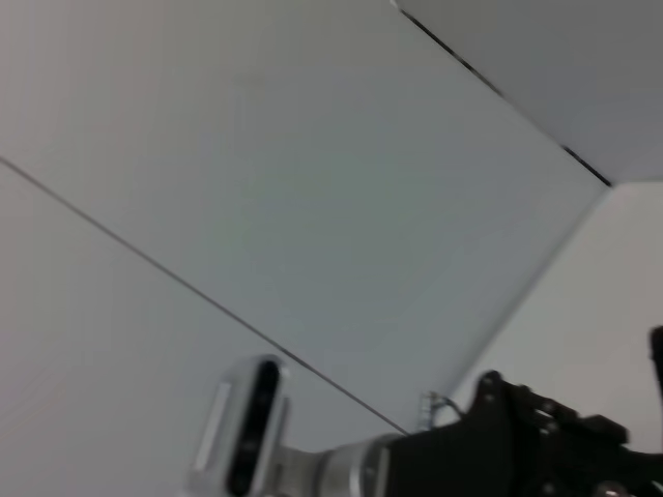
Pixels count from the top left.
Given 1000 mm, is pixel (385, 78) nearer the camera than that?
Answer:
yes
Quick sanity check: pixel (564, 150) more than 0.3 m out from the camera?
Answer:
yes
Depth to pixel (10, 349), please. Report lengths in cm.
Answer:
Roughly 66.8 cm from the viewpoint.
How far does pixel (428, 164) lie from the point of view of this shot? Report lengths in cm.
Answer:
Approximately 74.4 cm.
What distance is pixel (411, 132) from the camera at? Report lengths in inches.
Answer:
Maybe 29.0 in.
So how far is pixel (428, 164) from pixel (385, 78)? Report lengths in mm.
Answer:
Close to 111 mm.
